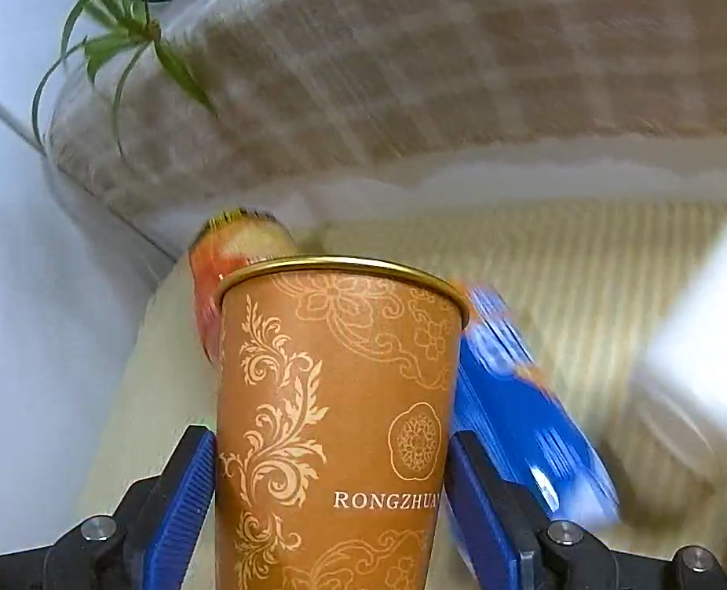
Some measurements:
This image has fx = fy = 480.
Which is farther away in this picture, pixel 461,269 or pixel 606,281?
pixel 461,269
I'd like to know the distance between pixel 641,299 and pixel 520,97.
12.2 cm
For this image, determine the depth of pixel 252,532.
9.2 cm
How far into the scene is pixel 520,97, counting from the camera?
22.1 cm
